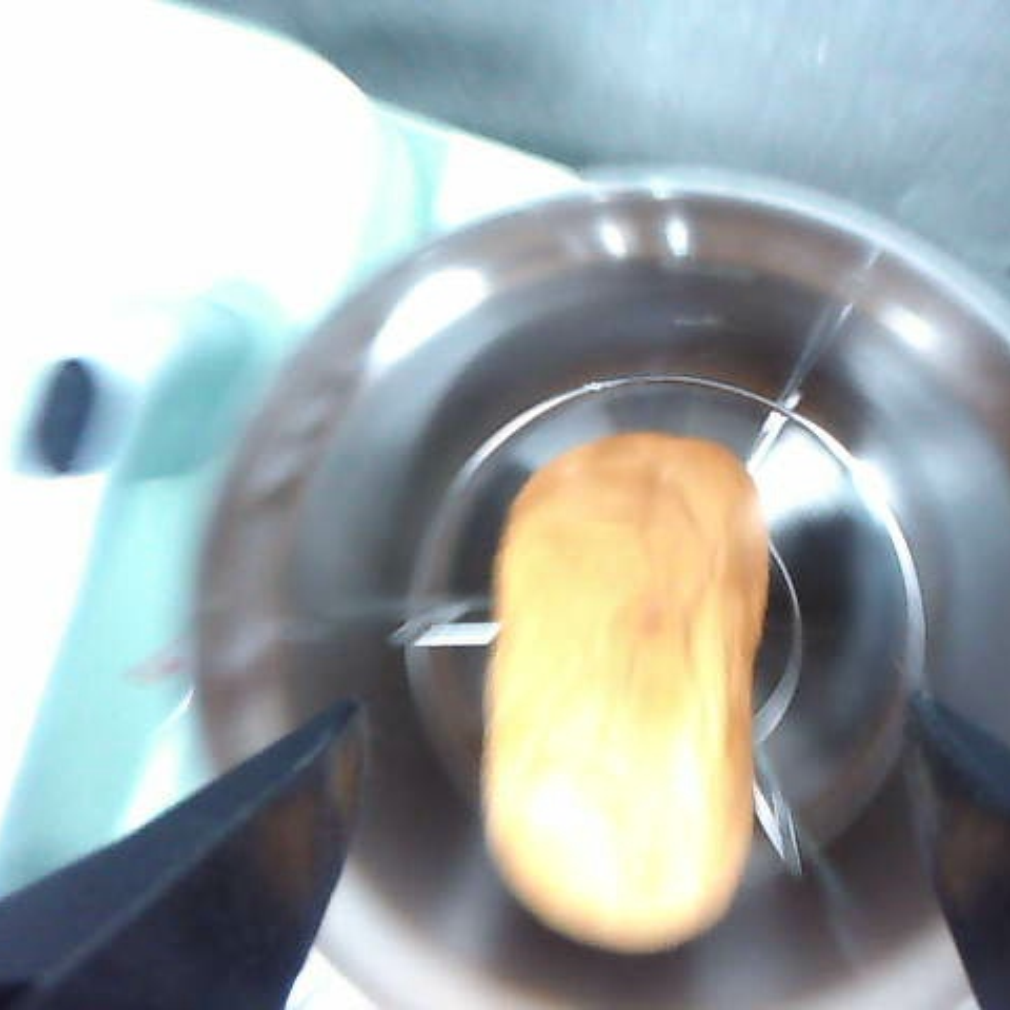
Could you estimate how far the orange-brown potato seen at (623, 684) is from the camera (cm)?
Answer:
That's 16.1 cm.
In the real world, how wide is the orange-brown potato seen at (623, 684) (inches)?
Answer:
My estimate is 1.9 in.
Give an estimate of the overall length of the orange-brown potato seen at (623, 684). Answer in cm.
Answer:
Best guess, 9.6 cm.
